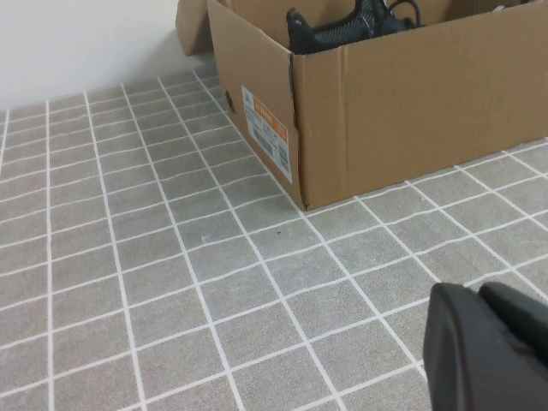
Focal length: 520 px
(1) The surface at x=545, y=147 and the surface at x=330, y=366: which one is nearer to the camera?
Solution: the surface at x=330, y=366
(2) please estimate depth for the surface at x=69, y=126
Solution: roughly 61.1 centimetres
(3) What's the spatial distance between the surface at x=330, y=366 and the surface at x=545, y=147?
Solution: roughly 30.6 centimetres
(4) How far do you reckon the surface at x=274, y=16 is from the surface at x=270, y=211?
Solution: roughly 22.3 centimetres
(5) Need the camera-distance difference: the surface at x=274, y=16 minus the surface at x=29, y=393.
Solution: roughly 22.9 centimetres
(6) In this picture, how far from the camera is the surface at x=58, y=228?
Solution: roughly 43.6 centimetres
(7) Depth estimate for the surface at x=270, y=211, please.
Solution: roughly 42.6 centimetres
